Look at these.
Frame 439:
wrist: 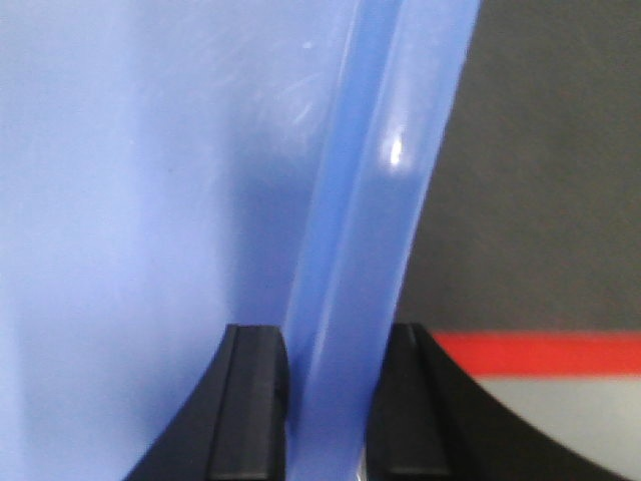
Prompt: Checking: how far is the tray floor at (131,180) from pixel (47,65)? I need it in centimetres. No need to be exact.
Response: 4 cm

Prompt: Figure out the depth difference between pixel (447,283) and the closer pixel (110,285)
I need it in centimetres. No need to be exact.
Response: 6 cm

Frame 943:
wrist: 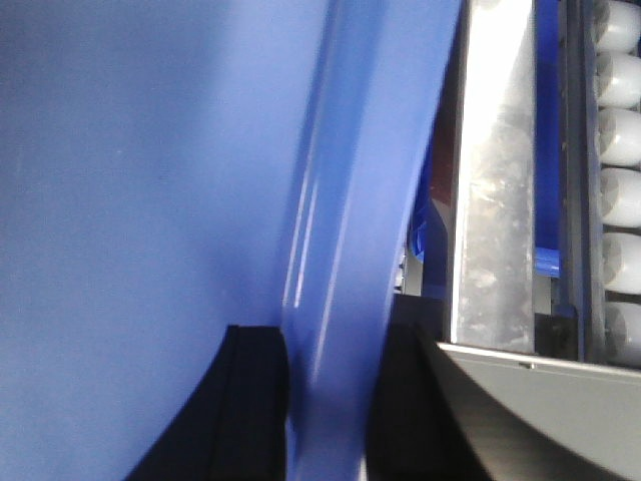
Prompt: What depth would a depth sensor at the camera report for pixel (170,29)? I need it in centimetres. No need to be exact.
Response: 16 cm

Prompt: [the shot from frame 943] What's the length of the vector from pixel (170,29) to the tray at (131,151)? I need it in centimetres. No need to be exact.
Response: 4 cm

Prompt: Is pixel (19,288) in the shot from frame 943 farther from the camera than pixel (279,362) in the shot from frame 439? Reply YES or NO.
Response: YES

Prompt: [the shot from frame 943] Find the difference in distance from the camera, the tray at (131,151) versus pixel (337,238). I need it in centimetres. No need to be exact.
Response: 5 cm

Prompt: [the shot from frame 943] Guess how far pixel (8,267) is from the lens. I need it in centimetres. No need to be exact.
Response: 15 cm

